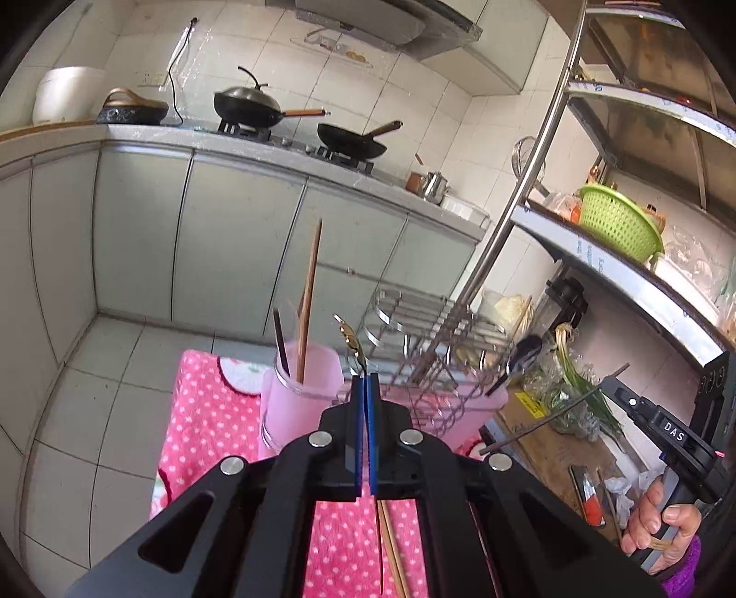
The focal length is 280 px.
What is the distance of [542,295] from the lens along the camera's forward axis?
702 millimetres

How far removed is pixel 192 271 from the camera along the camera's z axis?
871mm

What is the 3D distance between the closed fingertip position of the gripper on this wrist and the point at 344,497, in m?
0.067

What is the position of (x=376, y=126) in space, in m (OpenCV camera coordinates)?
(0.054, -0.977, 1.259)

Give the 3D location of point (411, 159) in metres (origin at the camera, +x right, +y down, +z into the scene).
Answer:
(0.251, -0.856, 1.411)

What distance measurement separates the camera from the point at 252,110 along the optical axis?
0.789 meters

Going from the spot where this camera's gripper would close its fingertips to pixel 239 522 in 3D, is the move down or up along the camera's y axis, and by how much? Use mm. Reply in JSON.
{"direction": "down", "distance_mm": 18}

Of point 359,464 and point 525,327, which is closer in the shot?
point 359,464

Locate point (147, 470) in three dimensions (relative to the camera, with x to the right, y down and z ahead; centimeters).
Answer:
(-59.5, 43.3, 50.5)

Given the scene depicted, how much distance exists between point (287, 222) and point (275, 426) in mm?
778

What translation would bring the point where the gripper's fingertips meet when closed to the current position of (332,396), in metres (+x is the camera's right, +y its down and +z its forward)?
(-0.028, 0.036, 0.098)

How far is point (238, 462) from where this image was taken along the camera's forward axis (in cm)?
6.5

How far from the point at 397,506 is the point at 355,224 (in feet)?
2.872

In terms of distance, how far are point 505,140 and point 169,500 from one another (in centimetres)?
158.1

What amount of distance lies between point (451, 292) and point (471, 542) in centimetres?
131.1

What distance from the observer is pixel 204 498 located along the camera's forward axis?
0.052 meters

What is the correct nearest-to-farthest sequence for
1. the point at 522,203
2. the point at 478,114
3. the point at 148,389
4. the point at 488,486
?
the point at 488,486 → the point at 522,203 → the point at 148,389 → the point at 478,114

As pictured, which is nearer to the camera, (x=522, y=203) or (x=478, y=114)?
(x=522, y=203)

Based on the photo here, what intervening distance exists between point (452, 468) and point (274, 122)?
1.200m

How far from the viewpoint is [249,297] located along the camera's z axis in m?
1.006

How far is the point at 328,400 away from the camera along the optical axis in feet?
0.760

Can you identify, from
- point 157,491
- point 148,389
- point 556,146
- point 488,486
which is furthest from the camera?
point 556,146

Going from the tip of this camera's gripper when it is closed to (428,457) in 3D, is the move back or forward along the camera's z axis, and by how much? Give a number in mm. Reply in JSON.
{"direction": "back", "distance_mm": 61}

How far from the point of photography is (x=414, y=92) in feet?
3.889

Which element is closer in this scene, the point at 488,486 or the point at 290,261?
the point at 488,486

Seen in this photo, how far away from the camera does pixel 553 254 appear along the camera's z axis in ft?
2.195

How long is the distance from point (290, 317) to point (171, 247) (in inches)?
21.32
